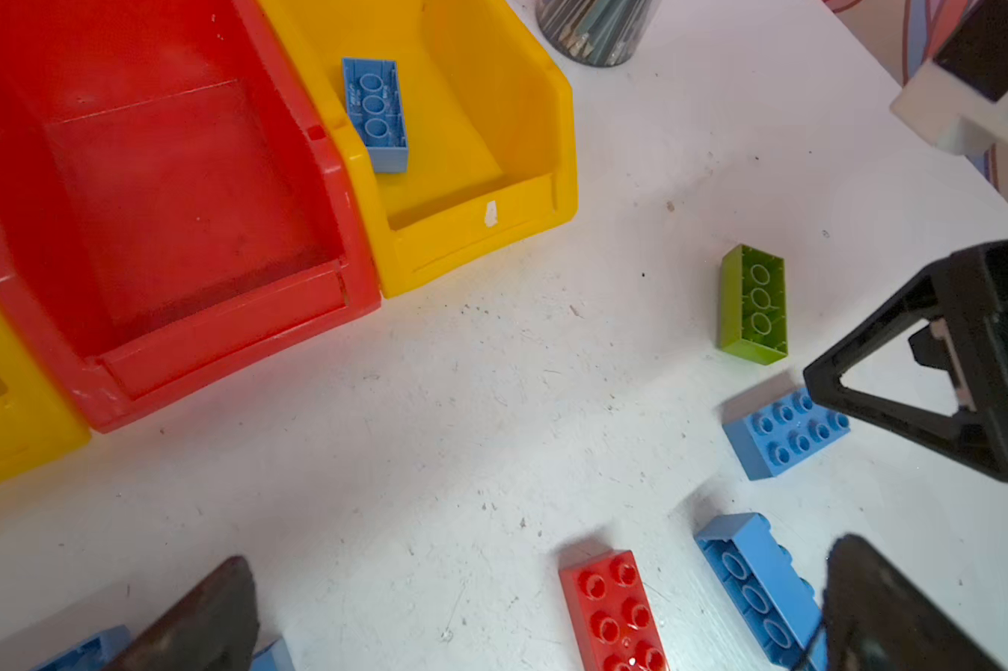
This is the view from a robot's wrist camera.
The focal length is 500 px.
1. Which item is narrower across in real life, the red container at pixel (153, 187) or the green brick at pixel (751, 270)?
green brick
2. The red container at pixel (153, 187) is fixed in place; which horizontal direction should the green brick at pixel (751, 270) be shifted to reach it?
left
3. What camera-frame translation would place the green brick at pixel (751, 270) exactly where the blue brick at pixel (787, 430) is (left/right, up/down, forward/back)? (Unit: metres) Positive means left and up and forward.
[-0.003, -0.084, -0.034]
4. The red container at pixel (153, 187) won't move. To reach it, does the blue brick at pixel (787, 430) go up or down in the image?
up
